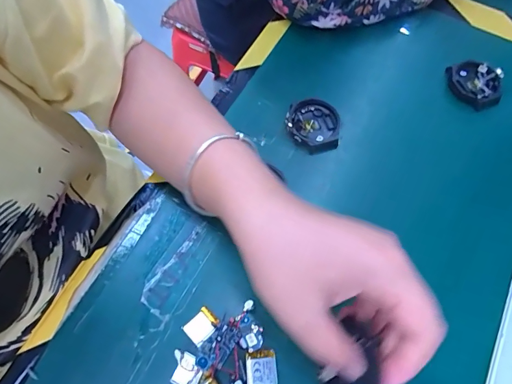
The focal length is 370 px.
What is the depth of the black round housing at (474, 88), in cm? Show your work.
Opposite edges: (445, 74), (503, 74)
Physical span ≈ 6.0 cm
Span in the image = 503 − 445 = 58 px
Depth = focal length × physical span ÷ span in the image = 370 × 6.0 ÷ 58 = 38.3 cm
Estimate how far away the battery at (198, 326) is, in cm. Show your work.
Opposite edges: (214, 314), (190, 339)
Physical span ≈ 2.5 cm
Span in the image = √((214 − 190)² + (339 − 314)²) = 35 px
Depth = focal length × physical span ÷ span in the image = 370 × 2.5 ÷ 35 = 26.4 cm
